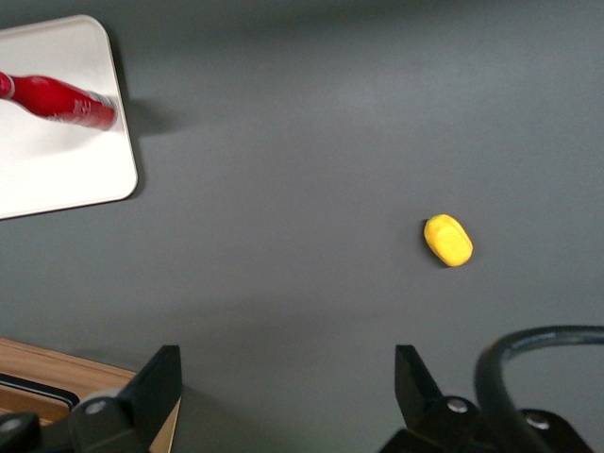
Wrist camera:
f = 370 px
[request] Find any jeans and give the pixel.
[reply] I can't spot any jeans.
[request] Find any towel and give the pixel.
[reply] I can't see the towel here.
